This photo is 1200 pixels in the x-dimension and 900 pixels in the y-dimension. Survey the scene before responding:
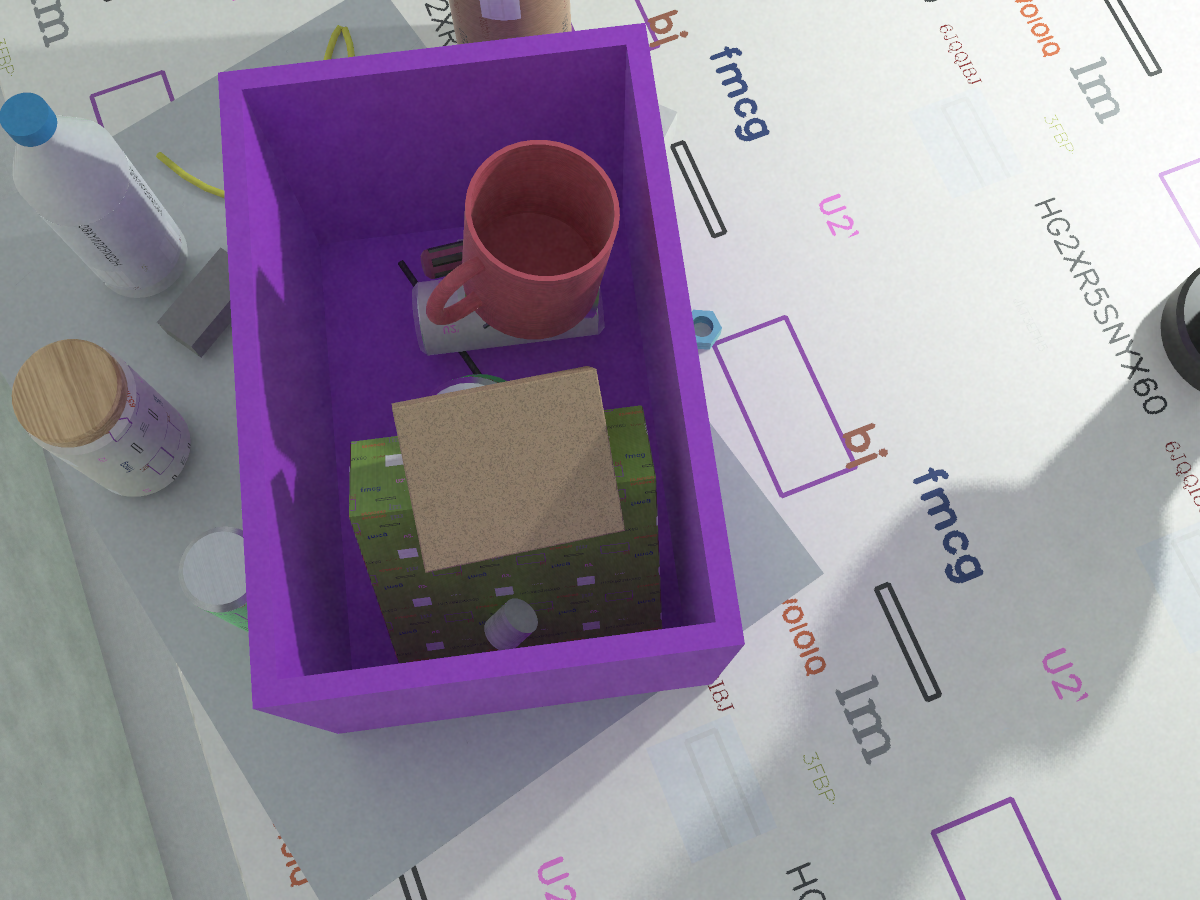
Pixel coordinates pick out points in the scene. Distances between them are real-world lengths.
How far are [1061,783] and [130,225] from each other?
74.1cm

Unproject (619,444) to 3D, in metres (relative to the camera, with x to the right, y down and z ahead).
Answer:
(0.012, -0.003, 0.759)

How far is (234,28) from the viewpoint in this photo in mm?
1032

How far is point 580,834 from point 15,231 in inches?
24.51

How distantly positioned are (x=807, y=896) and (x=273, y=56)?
751mm

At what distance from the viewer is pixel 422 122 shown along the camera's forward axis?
2.720ft

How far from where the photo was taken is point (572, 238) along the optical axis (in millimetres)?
812

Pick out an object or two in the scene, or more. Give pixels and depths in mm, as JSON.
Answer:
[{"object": "mug", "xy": [532, 233], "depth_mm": 810}, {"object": "cylinder", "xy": [511, 624], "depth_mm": 798}]

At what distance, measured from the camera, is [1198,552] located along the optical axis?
0.91m

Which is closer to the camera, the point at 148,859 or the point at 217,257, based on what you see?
the point at 217,257

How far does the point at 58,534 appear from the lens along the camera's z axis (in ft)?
5.23

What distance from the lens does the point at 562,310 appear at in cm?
75.7

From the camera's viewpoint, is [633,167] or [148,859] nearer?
[633,167]

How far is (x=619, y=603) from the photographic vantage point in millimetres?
833

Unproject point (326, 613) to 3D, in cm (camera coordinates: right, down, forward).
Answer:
(-17.6, 10.5, 82.4)

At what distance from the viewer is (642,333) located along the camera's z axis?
93.9 cm

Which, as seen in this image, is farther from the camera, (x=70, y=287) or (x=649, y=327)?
(x=70, y=287)

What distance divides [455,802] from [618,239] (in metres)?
0.43
